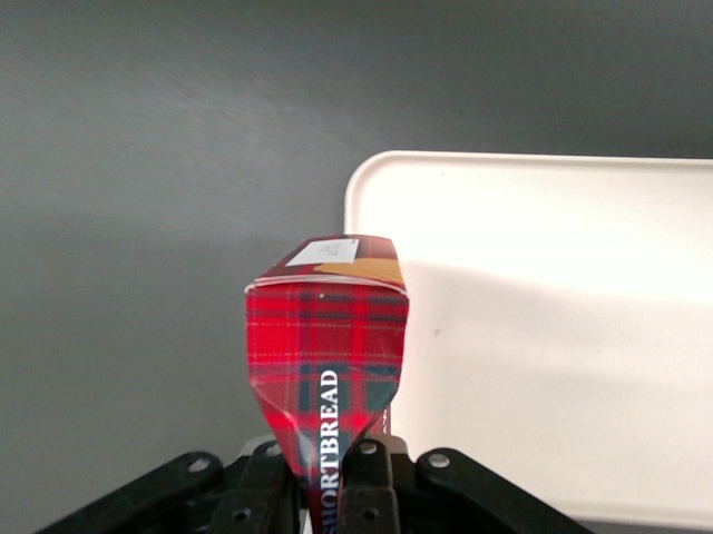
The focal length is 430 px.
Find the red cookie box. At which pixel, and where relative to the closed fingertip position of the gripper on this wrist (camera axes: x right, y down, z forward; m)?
(325, 346), offset (0.004, -0.034, -0.057)

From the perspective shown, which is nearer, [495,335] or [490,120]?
[490,120]

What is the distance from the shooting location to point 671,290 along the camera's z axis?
0.992 feet

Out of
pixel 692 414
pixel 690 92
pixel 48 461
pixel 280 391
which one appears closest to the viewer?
pixel 280 391

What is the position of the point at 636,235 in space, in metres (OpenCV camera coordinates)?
(0.192, -0.026, 0.298)

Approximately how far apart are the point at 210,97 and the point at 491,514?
30.9cm

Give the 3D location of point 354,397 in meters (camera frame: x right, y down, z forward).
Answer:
(-0.001, 0.030, 0.105)

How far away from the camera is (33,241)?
0.332 metres

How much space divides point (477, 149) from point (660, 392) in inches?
8.73

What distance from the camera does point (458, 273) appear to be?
1.021ft

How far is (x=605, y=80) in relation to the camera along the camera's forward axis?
0.284m

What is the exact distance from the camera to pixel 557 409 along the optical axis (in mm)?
321

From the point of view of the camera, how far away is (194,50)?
301 millimetres

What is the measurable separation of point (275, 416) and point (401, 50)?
0.267 m

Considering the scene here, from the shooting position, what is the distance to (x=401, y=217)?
1.011 ft

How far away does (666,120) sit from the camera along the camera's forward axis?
286mm

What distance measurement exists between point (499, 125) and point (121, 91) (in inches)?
10.59

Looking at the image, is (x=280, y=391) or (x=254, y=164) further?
(x=254, y=164)
